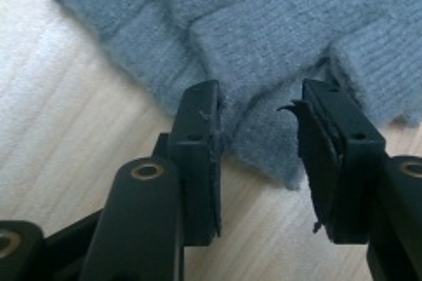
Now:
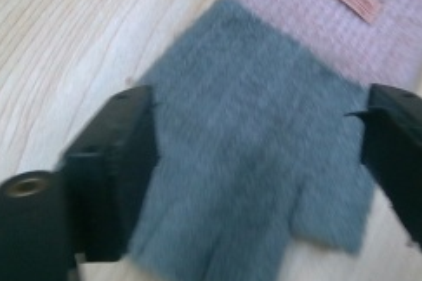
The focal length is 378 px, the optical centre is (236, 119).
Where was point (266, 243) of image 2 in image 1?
hidden
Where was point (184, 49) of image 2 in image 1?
out of view
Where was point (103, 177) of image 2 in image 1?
on the gripper
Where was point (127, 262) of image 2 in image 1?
[152, 115]
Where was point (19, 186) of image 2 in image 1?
on the gripper
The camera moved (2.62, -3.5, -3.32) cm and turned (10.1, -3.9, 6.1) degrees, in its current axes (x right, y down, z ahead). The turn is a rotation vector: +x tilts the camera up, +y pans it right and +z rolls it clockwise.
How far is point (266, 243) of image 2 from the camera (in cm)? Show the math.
Same point in image 1: hidden, so can't triangulate
Depth ≈ 14.9 cm
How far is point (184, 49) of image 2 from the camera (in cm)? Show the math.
Same point in image 1: out of view, so can't triangulate
Depth ≈ 17.0 cm
